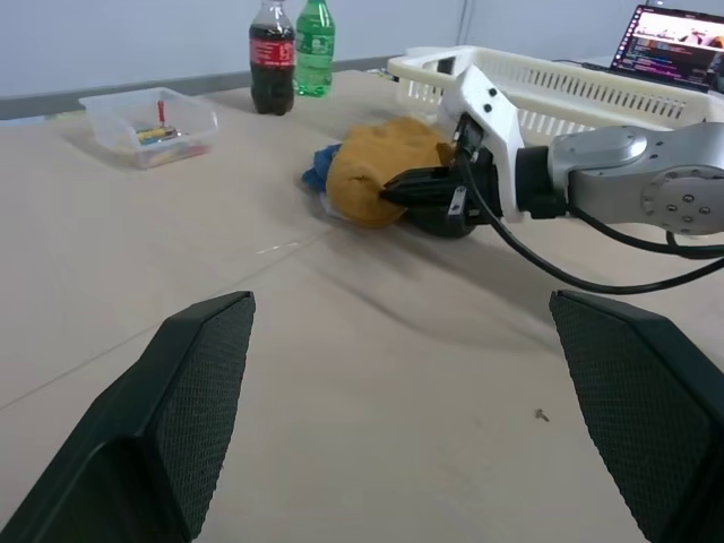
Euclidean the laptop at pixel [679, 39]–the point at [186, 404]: 179cm
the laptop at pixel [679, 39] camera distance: 135cm
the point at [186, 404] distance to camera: 7cm
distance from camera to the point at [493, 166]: 30cm
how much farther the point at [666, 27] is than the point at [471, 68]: 110cm
